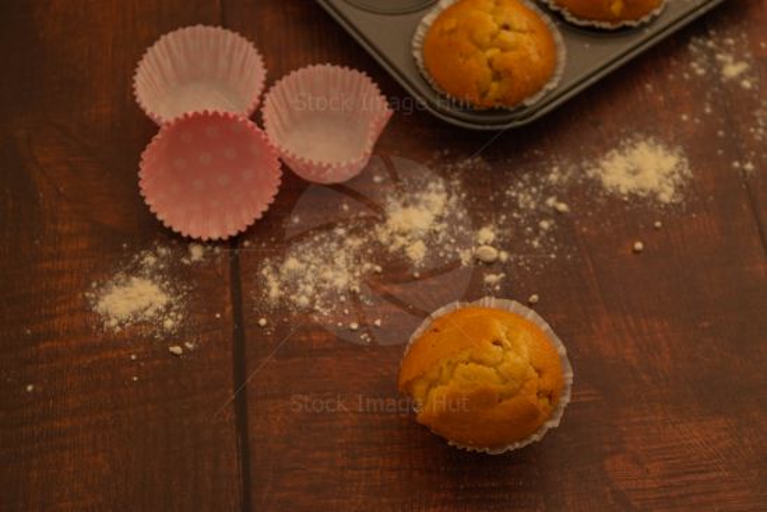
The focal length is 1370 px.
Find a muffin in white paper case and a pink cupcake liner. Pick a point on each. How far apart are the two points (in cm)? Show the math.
Muffin in white paper case: pixel (544, 332), depth: about 57.9 cm
Pink cupcake liner: pixel (208, 174), depth: about 62.3 cm
Difference across the image: about 16.3 cm
Depth difference = 62.3 - 57.9 = 4.4 cm
Distance = sqrt(difference across the image^2 + depth difference^2) = sqrt(16.3^2 + 4.4^2) = 16.9 cm
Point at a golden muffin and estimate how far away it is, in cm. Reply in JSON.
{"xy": [482, 377], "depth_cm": 54.0}
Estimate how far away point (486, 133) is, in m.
0.644
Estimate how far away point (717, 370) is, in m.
0.595
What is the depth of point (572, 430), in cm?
58.1
